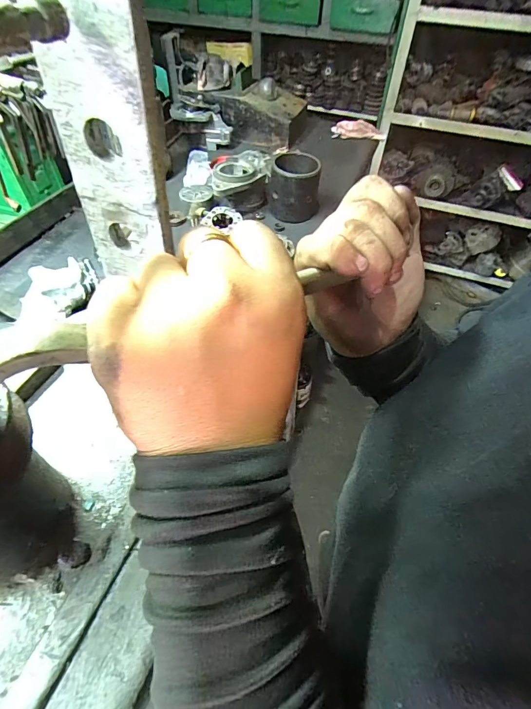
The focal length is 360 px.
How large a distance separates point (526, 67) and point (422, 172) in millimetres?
461

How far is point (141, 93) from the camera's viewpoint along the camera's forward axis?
145 mm

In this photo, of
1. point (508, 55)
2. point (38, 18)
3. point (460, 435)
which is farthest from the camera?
point (508, 55)

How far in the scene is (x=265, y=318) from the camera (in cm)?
12.8

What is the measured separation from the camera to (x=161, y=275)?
5.21 inches

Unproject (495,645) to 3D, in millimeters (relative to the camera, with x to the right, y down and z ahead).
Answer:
(76, 96, 120)

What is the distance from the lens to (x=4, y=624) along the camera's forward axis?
0.571 ft

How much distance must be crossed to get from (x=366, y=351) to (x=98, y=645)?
0.206m

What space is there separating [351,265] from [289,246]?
632 mm

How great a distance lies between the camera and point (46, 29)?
0.404 ft

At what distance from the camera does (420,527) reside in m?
0.180

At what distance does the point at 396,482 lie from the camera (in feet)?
0.699

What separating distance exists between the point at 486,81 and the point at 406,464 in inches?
69.56

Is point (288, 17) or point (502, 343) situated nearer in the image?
point (502, 343)

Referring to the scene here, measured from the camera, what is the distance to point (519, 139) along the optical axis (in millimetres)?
1348

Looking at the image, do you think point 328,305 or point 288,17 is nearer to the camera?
point 328,305

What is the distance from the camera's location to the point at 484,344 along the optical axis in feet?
0.786

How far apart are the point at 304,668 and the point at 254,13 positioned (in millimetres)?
1926

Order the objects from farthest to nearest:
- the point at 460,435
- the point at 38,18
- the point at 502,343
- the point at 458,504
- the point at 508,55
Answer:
the point at 508,55 → the point at 502,343 → the point at 460,435 → the point at 458,504 → the point at 38,18

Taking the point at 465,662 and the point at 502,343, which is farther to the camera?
the point at 502,343

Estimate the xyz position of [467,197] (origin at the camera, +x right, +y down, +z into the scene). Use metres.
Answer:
(0.866, -0.674, 1.562)

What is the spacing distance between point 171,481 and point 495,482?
144mm

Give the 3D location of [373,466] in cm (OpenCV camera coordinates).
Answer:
(7.0, 7.3, 23.8)
